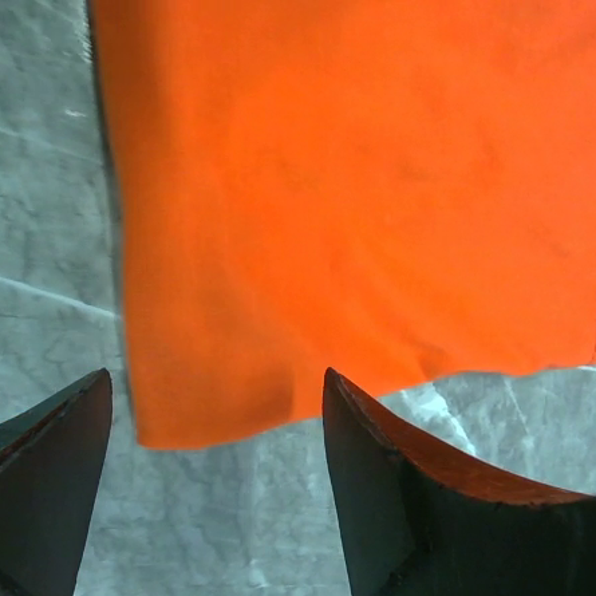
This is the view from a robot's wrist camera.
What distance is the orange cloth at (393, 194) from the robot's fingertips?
0.090 m.

